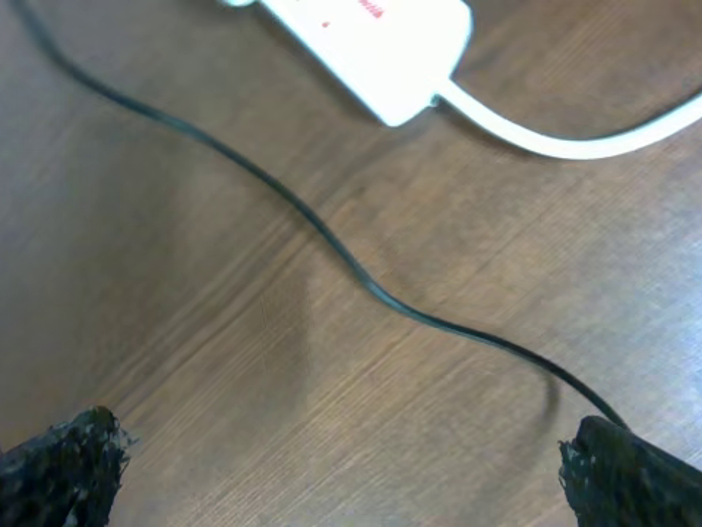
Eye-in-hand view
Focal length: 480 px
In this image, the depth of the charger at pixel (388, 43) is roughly 9.4 inches.
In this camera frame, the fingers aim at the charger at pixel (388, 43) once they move up.
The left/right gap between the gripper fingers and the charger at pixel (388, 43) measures 0.7 inches right.
